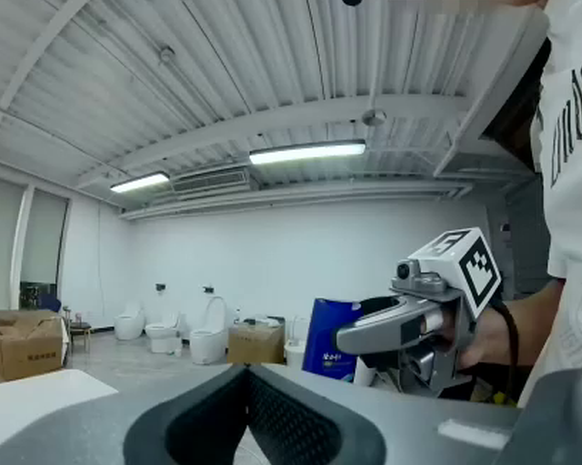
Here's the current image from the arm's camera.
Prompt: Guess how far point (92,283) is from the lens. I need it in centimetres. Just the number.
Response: 297.8

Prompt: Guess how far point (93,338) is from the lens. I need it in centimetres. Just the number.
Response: 250.1

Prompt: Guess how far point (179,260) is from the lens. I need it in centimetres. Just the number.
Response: 376.7

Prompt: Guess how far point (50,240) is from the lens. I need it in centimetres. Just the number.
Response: 236.0

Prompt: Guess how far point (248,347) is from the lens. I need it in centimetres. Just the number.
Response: 236.8

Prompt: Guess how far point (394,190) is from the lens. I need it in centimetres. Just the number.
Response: 305.8

